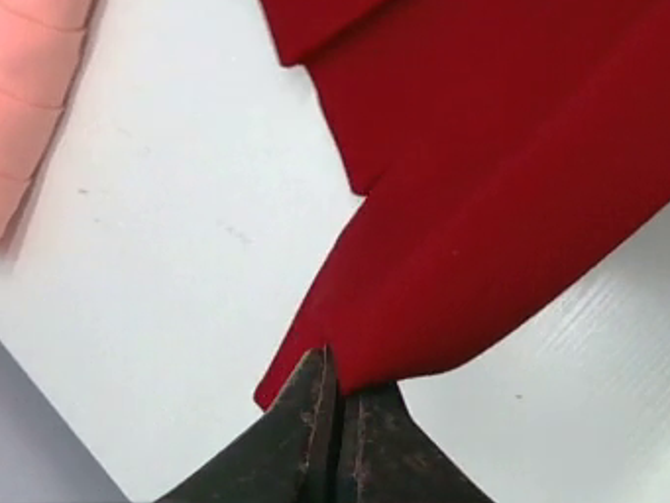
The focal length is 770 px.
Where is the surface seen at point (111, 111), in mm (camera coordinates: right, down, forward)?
(-140, -88, 495)

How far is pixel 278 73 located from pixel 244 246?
0.10 metres

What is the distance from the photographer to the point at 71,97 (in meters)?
0.51

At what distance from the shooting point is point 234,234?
1.473ft

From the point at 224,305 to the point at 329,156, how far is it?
0.375 ft

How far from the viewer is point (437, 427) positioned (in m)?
0.39

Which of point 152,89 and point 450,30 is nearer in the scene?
point 450,30

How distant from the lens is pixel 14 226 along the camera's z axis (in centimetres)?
55.9

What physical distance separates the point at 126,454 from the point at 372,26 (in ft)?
1.06

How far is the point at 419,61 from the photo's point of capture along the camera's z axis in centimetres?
36.3

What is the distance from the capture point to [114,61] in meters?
0.49

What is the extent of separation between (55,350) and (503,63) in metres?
0.37

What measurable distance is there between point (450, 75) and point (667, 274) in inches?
5.14

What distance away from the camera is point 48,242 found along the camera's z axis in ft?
1.77

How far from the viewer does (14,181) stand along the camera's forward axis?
1.708 feet

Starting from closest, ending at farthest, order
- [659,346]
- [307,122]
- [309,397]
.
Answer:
[309,397], [659,346], [307,122]

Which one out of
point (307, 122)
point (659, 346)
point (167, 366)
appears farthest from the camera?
point (167, 366)

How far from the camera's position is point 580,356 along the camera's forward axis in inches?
13.61

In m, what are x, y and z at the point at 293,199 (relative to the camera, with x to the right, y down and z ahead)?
(-0.022, -0.028, 0.425)

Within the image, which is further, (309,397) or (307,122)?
(307,122)

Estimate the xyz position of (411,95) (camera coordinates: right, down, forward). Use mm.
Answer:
(37, -74, 365)

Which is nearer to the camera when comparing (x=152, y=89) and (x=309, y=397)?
(x=309, y=397)

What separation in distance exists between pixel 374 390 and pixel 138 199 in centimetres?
39.7
